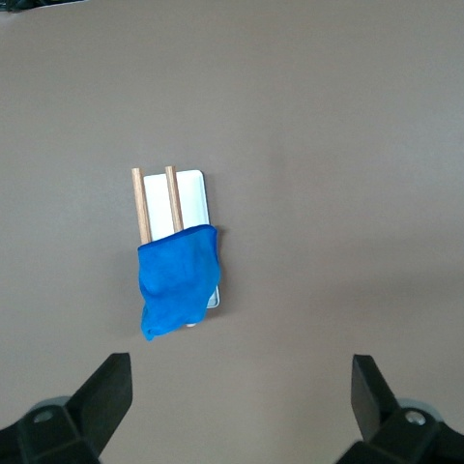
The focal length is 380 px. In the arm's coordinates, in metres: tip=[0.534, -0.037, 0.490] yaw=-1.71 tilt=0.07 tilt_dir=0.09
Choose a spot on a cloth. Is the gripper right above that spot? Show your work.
Cloth: at (179, 265)
Where the gripper would land: (264, 264)
Gap right in the picture ≈ -0.125 m
Gap up in the picture ≈ 0.011 m
Picture right, in the arm's axes = (cos(yaw), sin(yaw)) = (cos(-1.71), sin(-1.71)) = (-0.139, -0.990)
Picture up, in the arm's axes = (-sin(yaw), cos(yaw)) = (0.990, -0.139)
Move = gap right · picture right + gap up · picture up = -0.125 · (-0.139, -0.990) + 0.011 · (0.990, -0.139) = (0.028, 0.122) m
Goal = tip + move = (0.534, -0.037) + (0.028, 0.122) = (0.562, 0.085) m
Distance to move = √(0.028² + 0.122²) = 0.125 m
Lined up (within 0.02 m)? 0.125 ≥ 0.02, so no
